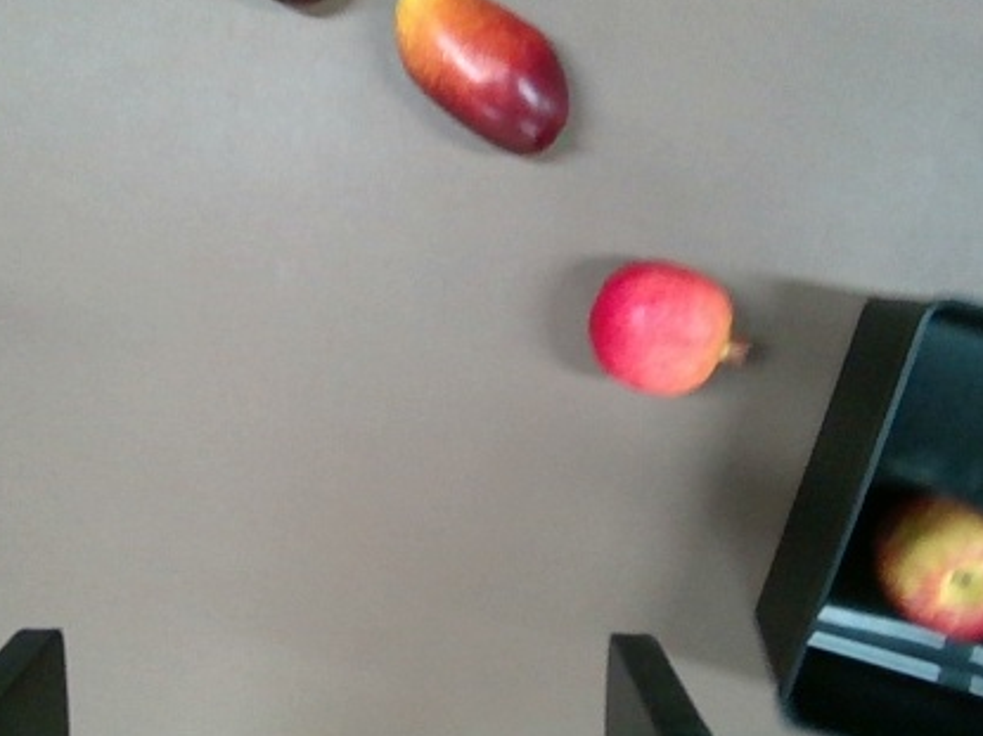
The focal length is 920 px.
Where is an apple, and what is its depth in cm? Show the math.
Pixel: (951, 566)
Opposite edges: (926, 625), (974, 506)
Apparent size = sqrt((974 - 926)^2 + (625 - 506)^2) = 128 px
Physical size: about 7.1 cm
Depth = focal length * physical size / apparent size = 920 * 7.1 / 128 = 51.0 cm
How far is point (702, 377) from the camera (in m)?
0.508
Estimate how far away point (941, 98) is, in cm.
51.9
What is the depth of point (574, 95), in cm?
54.8
